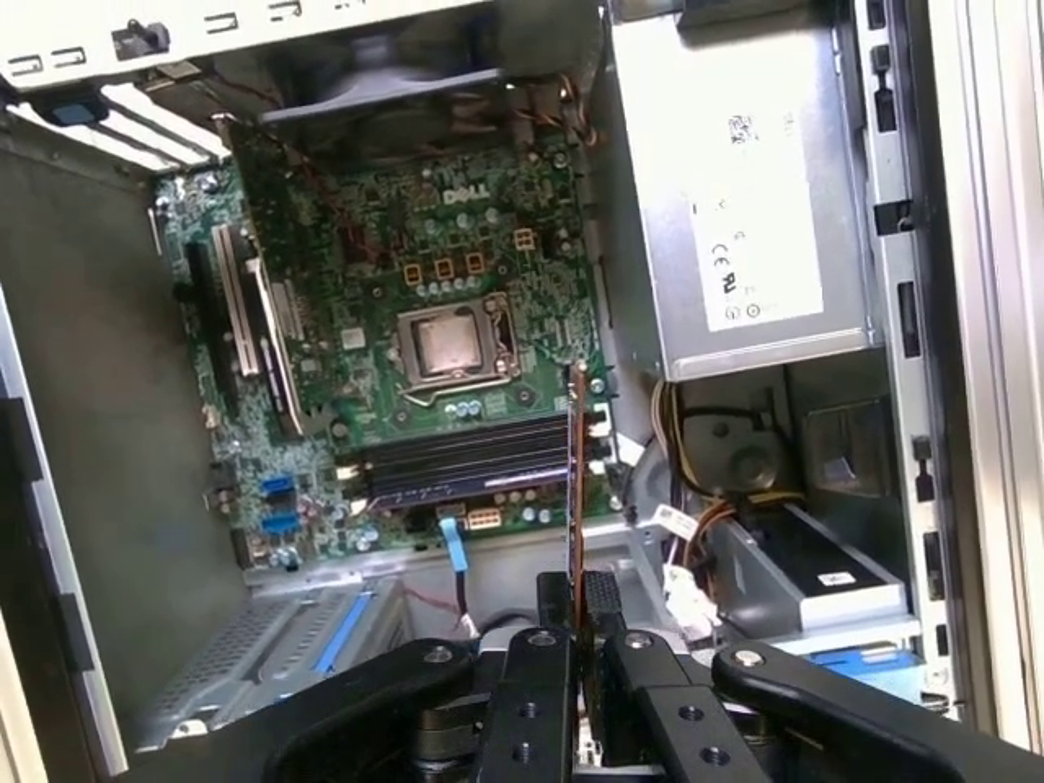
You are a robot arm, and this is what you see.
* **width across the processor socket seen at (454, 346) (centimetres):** 6.6
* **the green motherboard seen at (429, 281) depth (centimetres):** 37.9
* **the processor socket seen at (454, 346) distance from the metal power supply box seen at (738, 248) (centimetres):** 18.8
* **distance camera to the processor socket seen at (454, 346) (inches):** 14.9
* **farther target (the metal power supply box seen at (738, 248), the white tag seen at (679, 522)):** white tag
